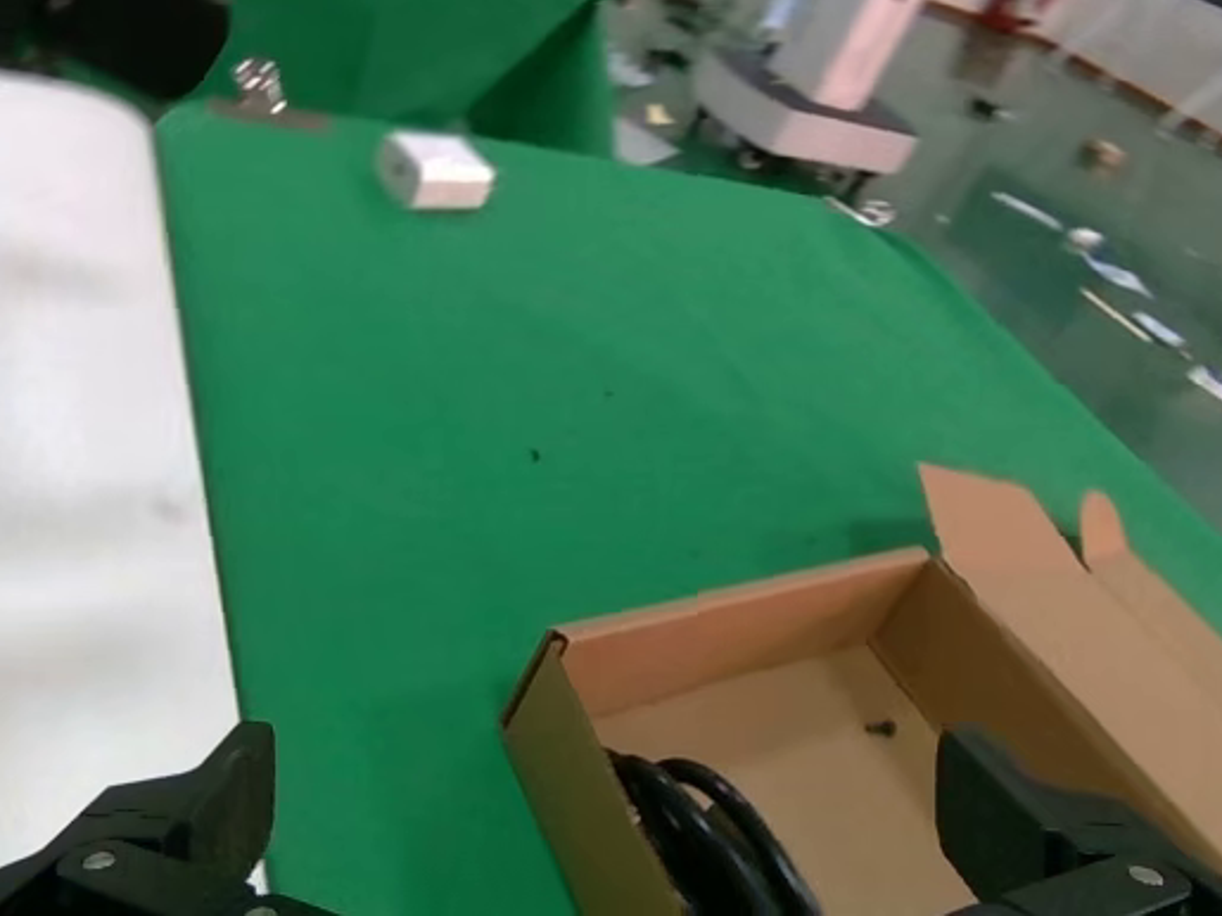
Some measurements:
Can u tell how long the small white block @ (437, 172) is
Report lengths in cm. About 7 centimeters, I think.
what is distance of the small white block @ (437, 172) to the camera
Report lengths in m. Around 0.54 meters.
